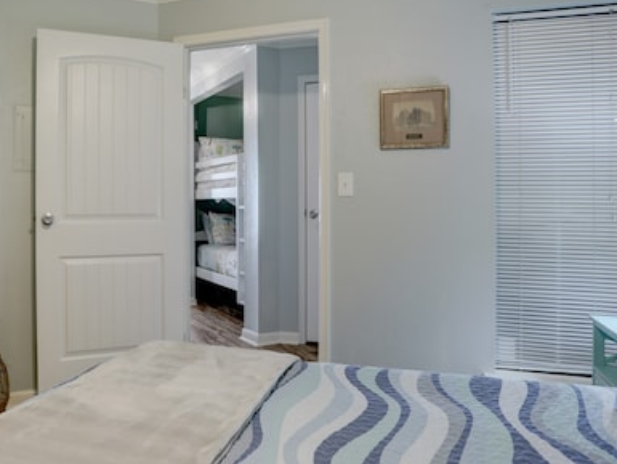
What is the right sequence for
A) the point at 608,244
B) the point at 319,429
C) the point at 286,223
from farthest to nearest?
the point at 286,223 → the point at 608,244 → the point at 319,429

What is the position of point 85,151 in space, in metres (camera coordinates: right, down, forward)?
(-1.21, -0.43, 2.77)

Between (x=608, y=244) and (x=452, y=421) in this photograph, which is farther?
(x=608, y=244)

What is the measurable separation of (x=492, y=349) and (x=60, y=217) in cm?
228

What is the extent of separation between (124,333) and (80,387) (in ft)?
5.38

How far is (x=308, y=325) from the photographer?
168 inches

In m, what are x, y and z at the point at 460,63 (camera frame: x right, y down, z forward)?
(0.74, -0.84, 2.76)

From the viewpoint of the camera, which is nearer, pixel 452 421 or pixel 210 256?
pixel 452 421

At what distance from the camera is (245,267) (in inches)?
171

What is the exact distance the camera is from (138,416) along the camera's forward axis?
121 cm

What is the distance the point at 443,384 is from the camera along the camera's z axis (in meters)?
1.56

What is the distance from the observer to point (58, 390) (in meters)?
1.34

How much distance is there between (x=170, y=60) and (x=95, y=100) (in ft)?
1.63

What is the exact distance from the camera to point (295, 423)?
1253mm

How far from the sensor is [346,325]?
9.67 feet

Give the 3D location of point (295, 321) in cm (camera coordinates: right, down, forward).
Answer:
(-12, 69, 428)

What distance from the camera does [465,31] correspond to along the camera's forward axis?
9.00 ft

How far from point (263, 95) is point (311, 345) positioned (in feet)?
6.42

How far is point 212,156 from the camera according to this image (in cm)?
576

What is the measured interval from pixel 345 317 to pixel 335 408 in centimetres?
160

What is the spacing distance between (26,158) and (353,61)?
184 centimetres

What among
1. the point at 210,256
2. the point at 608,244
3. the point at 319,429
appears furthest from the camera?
the point at 210,256
